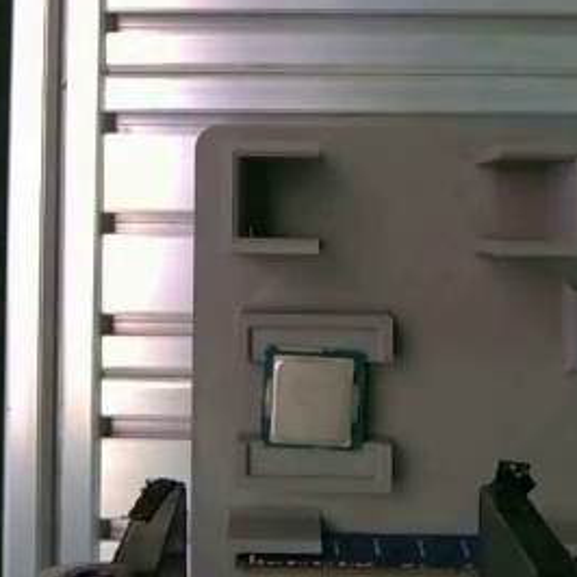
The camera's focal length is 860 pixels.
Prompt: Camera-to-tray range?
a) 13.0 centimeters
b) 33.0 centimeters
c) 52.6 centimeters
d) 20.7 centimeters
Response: b

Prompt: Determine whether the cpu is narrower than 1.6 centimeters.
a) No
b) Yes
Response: a

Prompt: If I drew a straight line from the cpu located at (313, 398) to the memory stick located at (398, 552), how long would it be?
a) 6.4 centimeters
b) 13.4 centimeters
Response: a

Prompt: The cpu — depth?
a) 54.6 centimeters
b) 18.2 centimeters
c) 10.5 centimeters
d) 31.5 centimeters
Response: d

